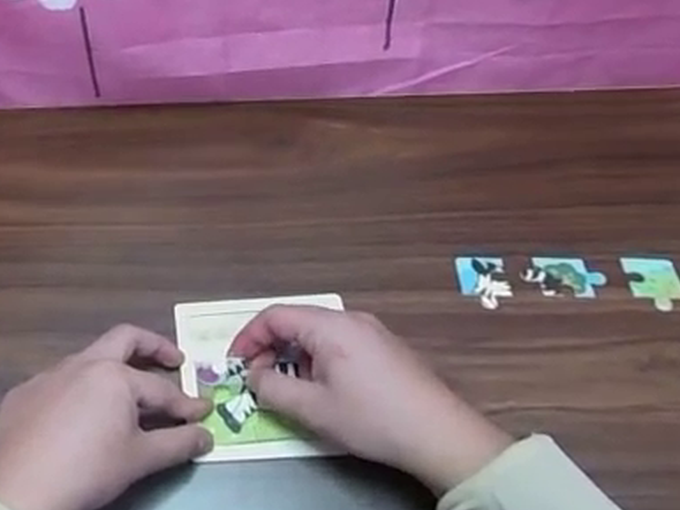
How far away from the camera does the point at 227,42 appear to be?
23.44 inches

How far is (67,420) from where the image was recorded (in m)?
0.414

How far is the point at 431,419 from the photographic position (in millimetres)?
463

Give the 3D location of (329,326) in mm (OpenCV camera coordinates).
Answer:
(-8, 42, 474)

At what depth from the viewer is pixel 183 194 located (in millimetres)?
613

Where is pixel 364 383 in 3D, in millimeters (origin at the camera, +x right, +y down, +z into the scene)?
(9, 72, 463)

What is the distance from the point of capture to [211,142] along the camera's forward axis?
648 mm

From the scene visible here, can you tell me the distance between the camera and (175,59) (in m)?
0.593

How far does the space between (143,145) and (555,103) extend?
329 mm

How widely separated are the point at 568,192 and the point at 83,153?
358 millimetres

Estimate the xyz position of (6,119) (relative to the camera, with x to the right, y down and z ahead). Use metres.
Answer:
(-0.272, -0.119, 0.634)

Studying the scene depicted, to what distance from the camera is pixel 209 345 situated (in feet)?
1.788

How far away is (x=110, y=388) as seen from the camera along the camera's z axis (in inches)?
17.00

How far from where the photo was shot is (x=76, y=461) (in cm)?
40.5
